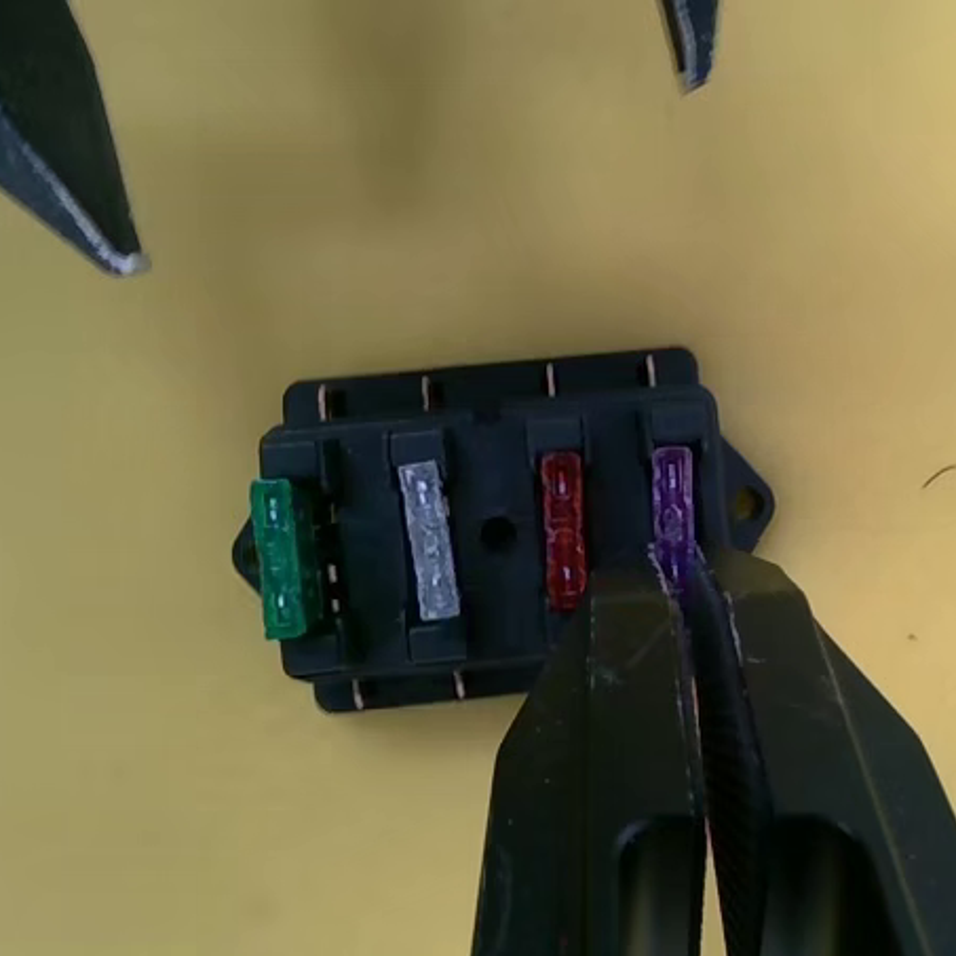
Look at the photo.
> Planning a pinch grasp on the fuse box: how wide is it? No need to be exact.
About 49mm.
> How long is the fuse box, as best you can tell? No need to be exact.
Somewhere around 83mm.
> Need depth of the small purple translucent fuse at (674,463) from the camera. No need to be exact.
It's about 108mm away.
